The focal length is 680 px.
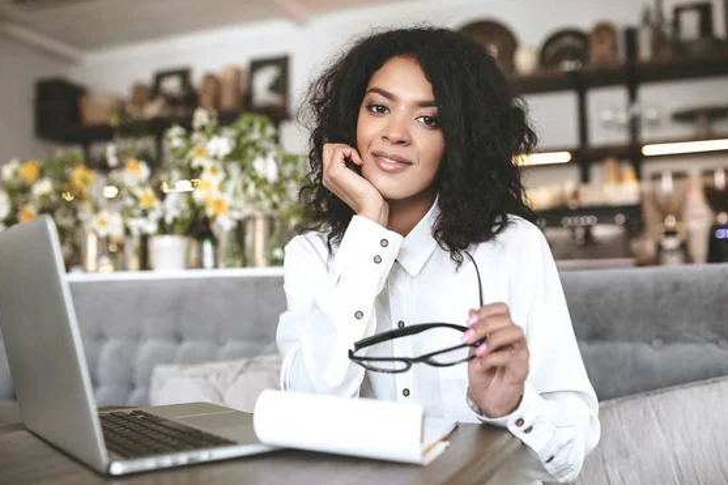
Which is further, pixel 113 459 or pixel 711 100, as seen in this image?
pixel 711 100

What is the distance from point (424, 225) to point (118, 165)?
1.69m

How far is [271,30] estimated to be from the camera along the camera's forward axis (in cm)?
545

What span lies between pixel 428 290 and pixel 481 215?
7.1 inches

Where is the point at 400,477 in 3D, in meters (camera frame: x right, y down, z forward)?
(0.03, 0.20, 0.59)

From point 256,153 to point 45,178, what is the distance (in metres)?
0.92

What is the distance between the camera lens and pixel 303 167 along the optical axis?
1.97m

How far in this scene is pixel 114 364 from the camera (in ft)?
6.88

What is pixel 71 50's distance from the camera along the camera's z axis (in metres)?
6.01

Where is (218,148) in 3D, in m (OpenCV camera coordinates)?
(-0.46, -0.30, 2.15)

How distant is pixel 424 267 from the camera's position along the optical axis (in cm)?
121

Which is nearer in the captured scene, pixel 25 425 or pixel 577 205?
pixel 25 425

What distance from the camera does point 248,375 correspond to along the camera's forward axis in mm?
1685

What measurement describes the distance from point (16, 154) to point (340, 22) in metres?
2.85

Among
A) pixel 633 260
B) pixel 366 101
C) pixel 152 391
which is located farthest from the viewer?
pixel 633 260

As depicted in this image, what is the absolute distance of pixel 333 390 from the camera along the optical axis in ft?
3.29

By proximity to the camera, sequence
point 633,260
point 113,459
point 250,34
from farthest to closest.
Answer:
point 250,34, point 633,260, point 113,459

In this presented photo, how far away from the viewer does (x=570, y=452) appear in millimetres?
926

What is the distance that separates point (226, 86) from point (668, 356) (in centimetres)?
431

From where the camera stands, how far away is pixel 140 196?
2259 mm

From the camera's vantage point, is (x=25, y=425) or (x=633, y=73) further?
(x=633, y=73)

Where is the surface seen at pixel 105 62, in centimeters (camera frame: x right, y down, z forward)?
(-231, -161, 611)

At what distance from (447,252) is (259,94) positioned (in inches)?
169
